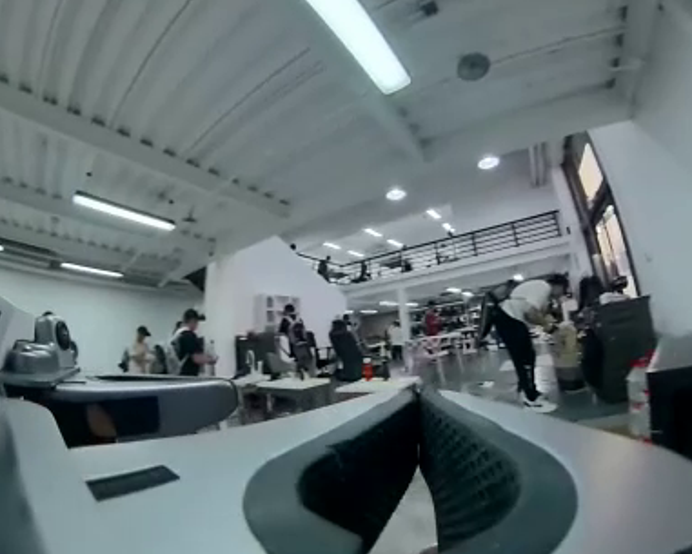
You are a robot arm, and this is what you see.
farther target (the spot at pixel column 342, row 164, the spot at pixel column 612, row 44) = spot at pixel column 342, row 164
the spot at pixel column 563, row 19 depth estimate (m) = 1.03
distance from camera to the spot at pixel column 658, row 177 (m) = 1.28
